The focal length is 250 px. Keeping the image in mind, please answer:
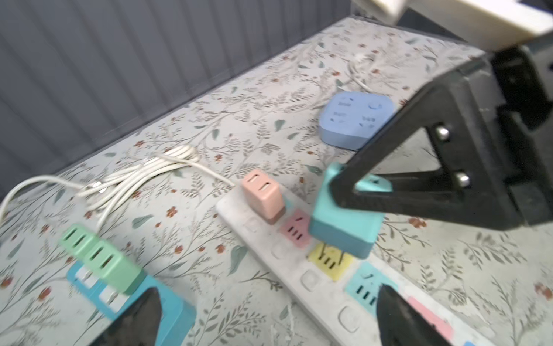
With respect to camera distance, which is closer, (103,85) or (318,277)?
(318,277)

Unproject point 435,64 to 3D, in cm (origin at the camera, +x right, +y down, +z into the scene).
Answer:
(29.3, -18.9, 46.1)

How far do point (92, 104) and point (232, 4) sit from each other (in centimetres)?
34.3

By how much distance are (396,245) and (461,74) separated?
0.21 m

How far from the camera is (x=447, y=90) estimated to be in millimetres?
101

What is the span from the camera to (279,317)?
0.826 ft

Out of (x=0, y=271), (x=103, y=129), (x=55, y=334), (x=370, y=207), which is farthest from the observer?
(x=103, y=129)

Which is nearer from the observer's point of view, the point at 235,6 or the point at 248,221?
the point at 248,221

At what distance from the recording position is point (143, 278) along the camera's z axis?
263 millimetres

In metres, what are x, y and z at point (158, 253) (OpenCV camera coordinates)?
(-0.150, 0.094, 0.317)

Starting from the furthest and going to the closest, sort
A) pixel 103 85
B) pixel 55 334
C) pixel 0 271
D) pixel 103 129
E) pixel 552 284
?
pixel 103 129, pixel 103 85, pixel 0 271, pixel 55 334, pixel 552 284

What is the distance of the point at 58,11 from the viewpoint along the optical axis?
371 mm

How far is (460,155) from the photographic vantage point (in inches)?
4.28

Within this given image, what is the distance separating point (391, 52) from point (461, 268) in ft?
1.38

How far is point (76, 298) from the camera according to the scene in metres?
0.30

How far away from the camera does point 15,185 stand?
466 mm

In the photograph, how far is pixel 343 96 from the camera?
40.2 centimetres

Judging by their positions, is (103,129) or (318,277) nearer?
(318,277)

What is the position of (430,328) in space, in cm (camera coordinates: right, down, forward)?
(4.4, 4.1, 7.6)

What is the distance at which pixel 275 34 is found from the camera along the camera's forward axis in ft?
2.02

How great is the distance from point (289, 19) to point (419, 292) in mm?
612

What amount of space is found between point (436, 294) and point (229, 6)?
0.57m

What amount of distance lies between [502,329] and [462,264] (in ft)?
0.17
